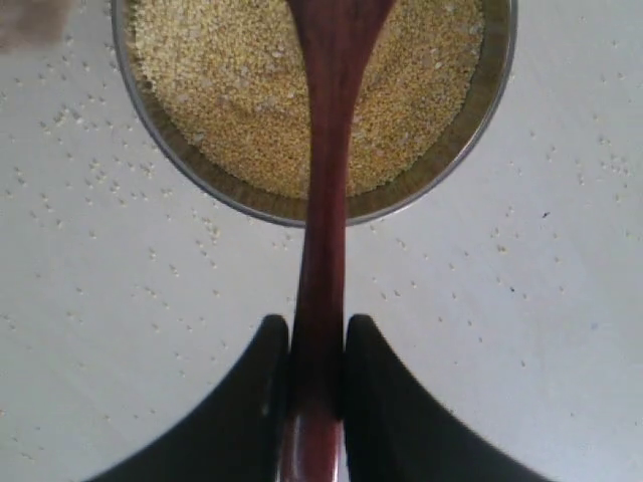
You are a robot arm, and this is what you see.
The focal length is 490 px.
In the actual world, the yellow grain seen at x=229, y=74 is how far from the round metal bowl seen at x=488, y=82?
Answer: 9.8 centimetres.
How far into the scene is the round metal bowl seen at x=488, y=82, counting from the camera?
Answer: 18.6 centimetres.
